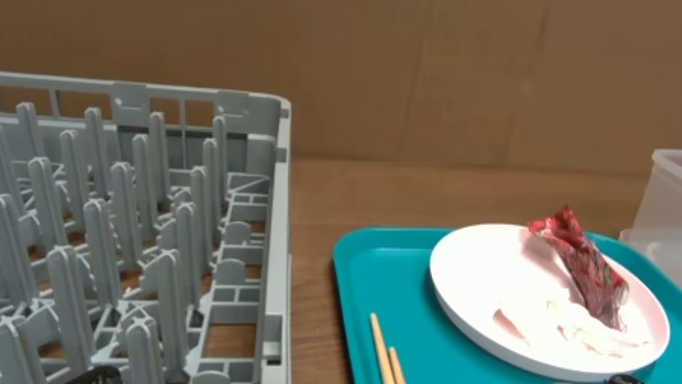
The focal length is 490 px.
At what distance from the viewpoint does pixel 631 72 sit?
0.614m

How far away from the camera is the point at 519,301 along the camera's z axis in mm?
381

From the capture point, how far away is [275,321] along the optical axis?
0.697ft

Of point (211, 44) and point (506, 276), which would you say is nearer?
point (506, 276)

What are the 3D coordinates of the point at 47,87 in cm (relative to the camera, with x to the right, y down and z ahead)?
(-26.7, -9.5, 46.6)

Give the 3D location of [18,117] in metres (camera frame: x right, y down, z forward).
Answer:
(-0.274, -0.063, 0.435)

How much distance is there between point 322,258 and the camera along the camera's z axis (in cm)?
43.1

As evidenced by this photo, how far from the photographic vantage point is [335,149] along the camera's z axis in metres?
0.623

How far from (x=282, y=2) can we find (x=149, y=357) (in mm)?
424

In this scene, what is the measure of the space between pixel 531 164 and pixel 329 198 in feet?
0.997

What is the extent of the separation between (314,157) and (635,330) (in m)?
0.400

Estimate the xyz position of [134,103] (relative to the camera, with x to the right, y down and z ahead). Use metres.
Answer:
(-0.195, -0.083, 0.481)

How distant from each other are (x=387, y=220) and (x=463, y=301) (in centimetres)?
14.8

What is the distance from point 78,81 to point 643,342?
525 millimetres

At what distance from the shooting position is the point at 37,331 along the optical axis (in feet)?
0.976

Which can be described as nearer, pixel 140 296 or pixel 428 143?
pixel 140 296

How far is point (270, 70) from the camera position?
57.0 centimetres

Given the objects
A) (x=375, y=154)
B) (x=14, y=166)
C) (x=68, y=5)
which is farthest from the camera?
(x=375, y=154)

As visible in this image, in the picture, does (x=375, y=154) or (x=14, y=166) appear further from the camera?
(x=375, y=154)

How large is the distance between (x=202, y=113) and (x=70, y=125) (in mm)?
121

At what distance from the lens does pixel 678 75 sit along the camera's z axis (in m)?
0.622

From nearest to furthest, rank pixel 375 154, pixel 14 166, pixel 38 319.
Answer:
1. pixel 38 319
2. pixel 14 166
3. pixel 375 154

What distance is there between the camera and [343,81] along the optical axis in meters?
0.584
